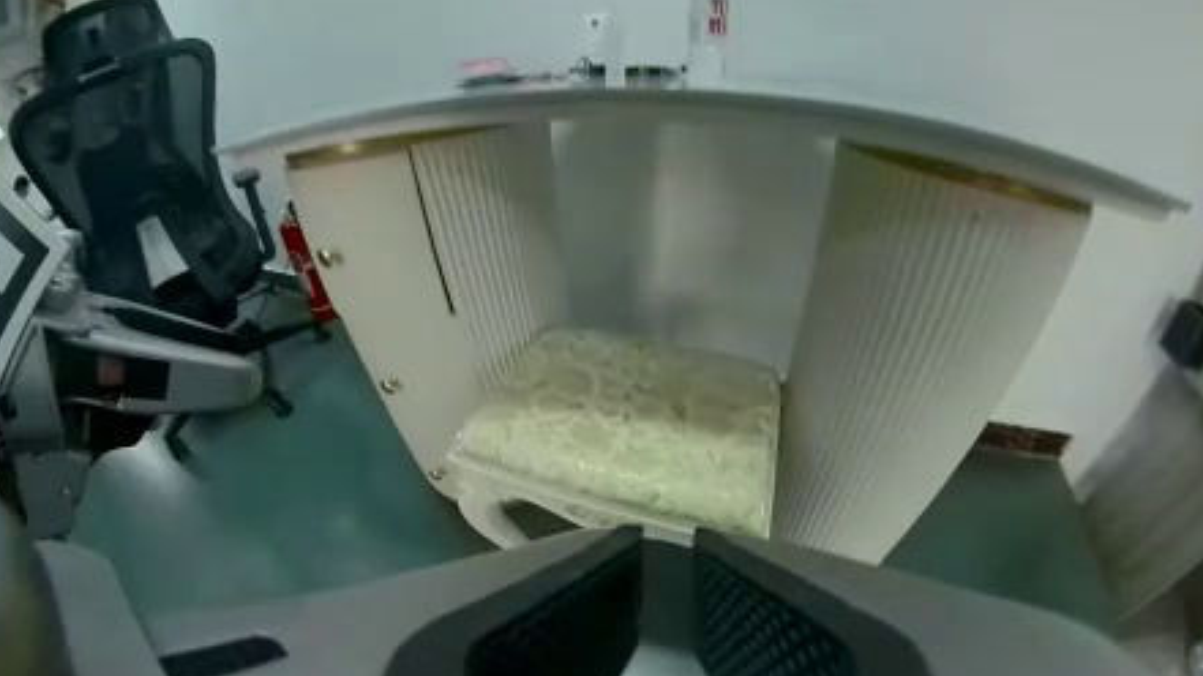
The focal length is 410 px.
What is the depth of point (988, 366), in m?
0.35
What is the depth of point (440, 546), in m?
0.70
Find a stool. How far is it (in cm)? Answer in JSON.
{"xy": [623, 421], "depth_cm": 42.8}
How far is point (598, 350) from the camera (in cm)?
52.8
